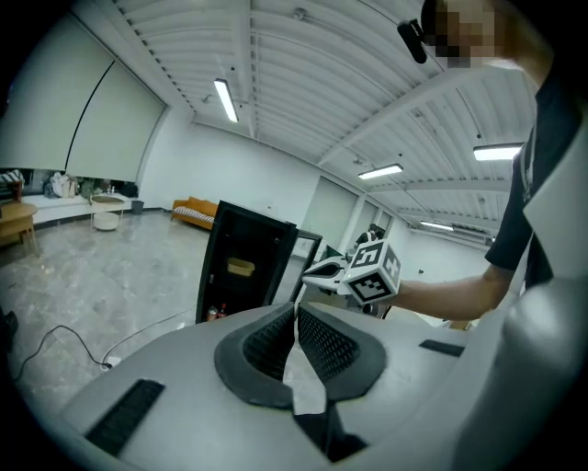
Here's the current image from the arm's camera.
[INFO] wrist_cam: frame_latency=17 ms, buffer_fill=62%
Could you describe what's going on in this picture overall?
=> This is a wide fisheye view of a bright room with a white ribbed ceiling and a shiny grey floor. A person in a dark short-sleeved top stands on the right, with an arm reaching towards a device covered in black-and-white square markers. A black cabinet stands open near the middle, and dark gripper jaws show in the foreground.
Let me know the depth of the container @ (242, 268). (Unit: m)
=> It's 0.80 meters away.
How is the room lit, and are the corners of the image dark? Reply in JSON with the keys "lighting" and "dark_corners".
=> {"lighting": "bright, with ceiling strip lights", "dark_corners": true}
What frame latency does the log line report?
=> The log line reports a frame latency of 17 ms.
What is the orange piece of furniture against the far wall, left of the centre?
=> It looks like a sofa or bench.
